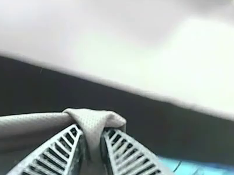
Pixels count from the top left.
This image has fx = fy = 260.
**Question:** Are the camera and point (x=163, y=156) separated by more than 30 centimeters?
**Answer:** Yes

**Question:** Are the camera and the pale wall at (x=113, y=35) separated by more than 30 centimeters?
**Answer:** Yes

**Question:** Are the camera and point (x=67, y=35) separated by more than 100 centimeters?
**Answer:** No

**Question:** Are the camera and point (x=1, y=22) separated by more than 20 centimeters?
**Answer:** Yes

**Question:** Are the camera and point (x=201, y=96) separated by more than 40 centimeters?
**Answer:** Yes

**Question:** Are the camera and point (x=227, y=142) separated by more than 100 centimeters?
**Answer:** No

